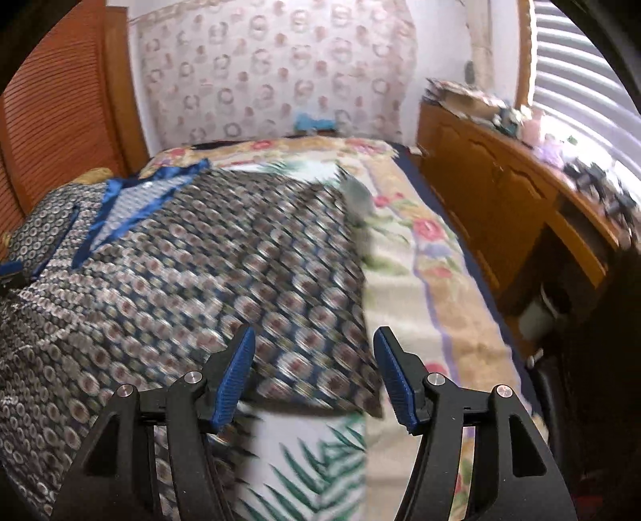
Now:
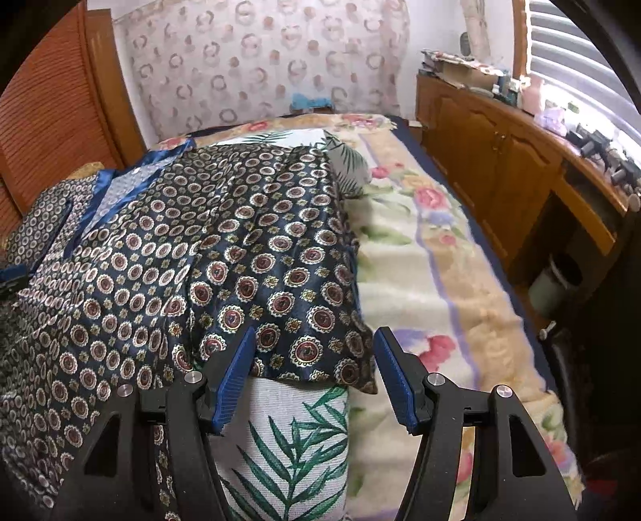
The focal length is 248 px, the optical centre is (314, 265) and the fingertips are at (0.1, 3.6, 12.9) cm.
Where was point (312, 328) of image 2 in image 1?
[337, 362]
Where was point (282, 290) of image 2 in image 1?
[308, 326]
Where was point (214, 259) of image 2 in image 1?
[242, 295]
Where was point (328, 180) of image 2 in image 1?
[344, 222]
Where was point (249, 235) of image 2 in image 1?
[277, 275]
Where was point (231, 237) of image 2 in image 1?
[258, 274]
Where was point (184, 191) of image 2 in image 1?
[203, 217]
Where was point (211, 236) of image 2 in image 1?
[237, 270]
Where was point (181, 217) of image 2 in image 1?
[203, 246]
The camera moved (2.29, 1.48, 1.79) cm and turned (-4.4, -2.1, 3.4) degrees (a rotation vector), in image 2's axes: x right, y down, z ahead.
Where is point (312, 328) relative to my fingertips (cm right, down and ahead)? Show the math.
Same point in image 1: (337, 362)
Lens distortion: small
With the camera's turn undone = (337, 362) rotated by (4.4, 2.1, -3.4) degrees = (351, 339)
Disparity in x = 351 - 312 = 39 px
Pixels from centre = 351 - 314 = 37 px
Depth = (focal length * move right - pixels from centre * move ahead) / disparity = (248 * 2.29 - 37 * 1.79) / 39 = (567.92 - 66.23) / 39 = 501.69 / 39 = 12.9 cm
Right of the camera = (x - centre x) * depth / focal length = (312 - 314) * 12.9 / 248 = -0.1 cm
Down from the camera = (y - centre y) * depth / focal length = (328 - 265) * 12.9 / 248 = 3.3 cm
Offset = (right, down, depth) - fingertips = (-0.1, 3.3, 12.9) - (0.1, 3.6, 12.9) = (-0.2, -0.3, 0.0) cm
Is that point where the fingertips would close? yes
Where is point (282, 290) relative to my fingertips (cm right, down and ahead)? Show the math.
Same point in image 1: (308, 326)
Lens distortion: small
With the camera's turn undone = (308, 326) rotated by (4.4, 2.1, -3.4) degrees = (320, 306)
Disparity in x = 320 - 282 = 38 px
Pixels from centre = 320 - 314 = 6 px
Depth = (focal length * move right - pixels from centre * move ahead) / disparity = (248 * 2.29 - 6 * 1.79) / 38 = (567.92 - 10.74) / 38 = 557.18 / 38 = 14.7 cm
Right of the camera = (x - centre x) * depth / focal length = (282 - 314) * 14.7 / 248 = -1.9 cm
Down from the camera = (y - centre y) * depth / focal length = (290 - 265) * 14.7 / 248 = 1.5 cm
Offset = (right, down, depth) - fingertips = (-1.9, 1.5, 14.7) - (0.1, 3.6, 12.9) = (-2.0, -2.1, 1.8) cm
Is that point where the fingertips would close? no
